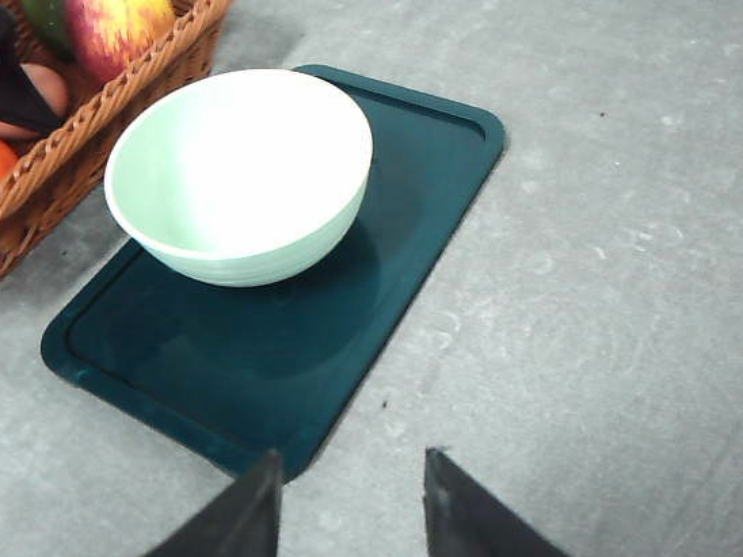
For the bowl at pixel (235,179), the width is thirteen centimetres.
